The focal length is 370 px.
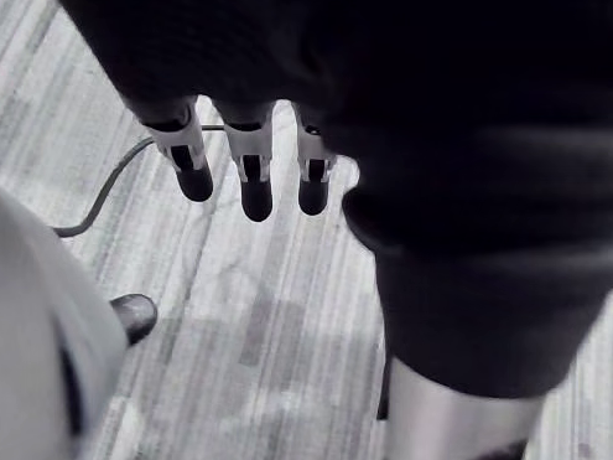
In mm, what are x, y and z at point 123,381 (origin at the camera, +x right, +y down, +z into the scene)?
(-259, 213, 509)

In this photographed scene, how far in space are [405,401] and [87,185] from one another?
0.603 meters

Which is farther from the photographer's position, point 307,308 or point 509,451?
point 307,308

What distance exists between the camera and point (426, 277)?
0.234ft

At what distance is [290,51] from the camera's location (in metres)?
0.065

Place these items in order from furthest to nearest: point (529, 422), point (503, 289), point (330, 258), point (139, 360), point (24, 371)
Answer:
point (330, 258), point (139, 360), point (24, 371), point (529, 422), point (503, 289)

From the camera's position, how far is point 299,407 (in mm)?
563

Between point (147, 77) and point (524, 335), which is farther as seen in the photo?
point (147, 77)

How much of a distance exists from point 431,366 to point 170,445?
1.802 ft

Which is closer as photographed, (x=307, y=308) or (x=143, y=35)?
(x=143, y=35)

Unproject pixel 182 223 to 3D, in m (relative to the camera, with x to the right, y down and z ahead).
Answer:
(-0.196, -0.008, 0.586)

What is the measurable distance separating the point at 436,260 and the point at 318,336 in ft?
1.824

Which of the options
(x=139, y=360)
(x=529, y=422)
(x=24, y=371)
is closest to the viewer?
(x=529, y=422)

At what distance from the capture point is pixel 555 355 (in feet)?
0.231

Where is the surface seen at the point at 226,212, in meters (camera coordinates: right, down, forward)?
(-0.132, -0.027, 0.608)

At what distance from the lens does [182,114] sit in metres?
0.124

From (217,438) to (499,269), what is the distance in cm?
57.1

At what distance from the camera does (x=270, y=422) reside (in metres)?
0.547

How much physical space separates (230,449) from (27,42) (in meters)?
0.696

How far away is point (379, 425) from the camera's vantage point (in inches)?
23.20

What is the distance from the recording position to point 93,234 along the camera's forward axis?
0.550 meters

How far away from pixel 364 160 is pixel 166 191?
0.574 m

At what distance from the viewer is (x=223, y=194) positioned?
0.614 metres
